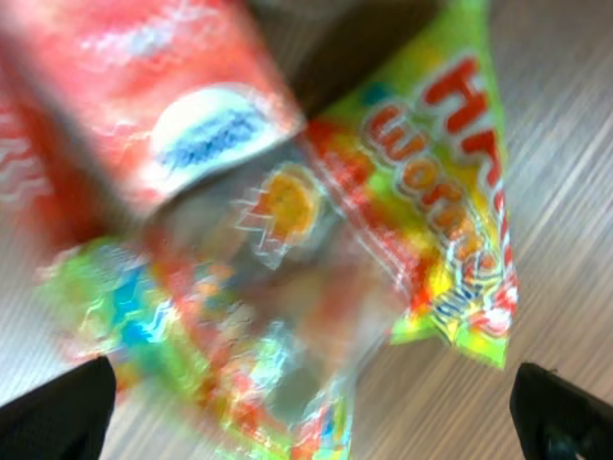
Input: i need the depth for the spot at pixel (252, 303)
Round it. Say it as you would aloud.
Output: fourteen centimetres
Input: How much further away from here is the spot at pixel (505, 143) than the spot at pixel (0, 19)? Round it. Say it as you would aloud.
Output: six centimetres
Input: How far off is the spot at pixel (312, 410) from whoever took this picture? Round it. Say it as you would aloud.
Output: fifteen centimetres
Input: How far apart, point to point, are the spot at pixel (312, 410) and the spot at pixel (505, 143)? Round it. Say it as you would aloud.
Output: thirteen centimetres
Input: Estimate the distance from the camera to the spot at pixel (326, 369). Round it. Say it as you would aloud.
Output: fifteen centimetres
